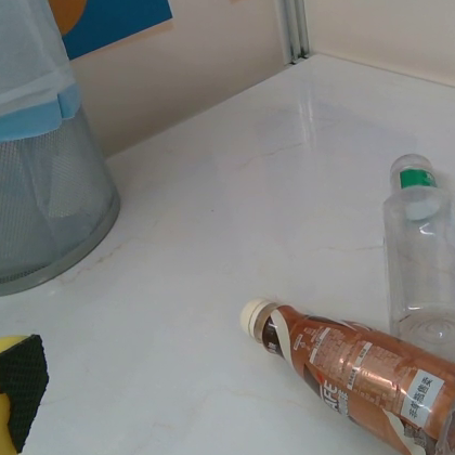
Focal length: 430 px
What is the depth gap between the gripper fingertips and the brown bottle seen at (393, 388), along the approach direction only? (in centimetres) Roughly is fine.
9 cm in the pointing direction.

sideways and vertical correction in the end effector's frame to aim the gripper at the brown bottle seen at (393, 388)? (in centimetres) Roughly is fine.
Move 8 cm to the right and 12 cm down.

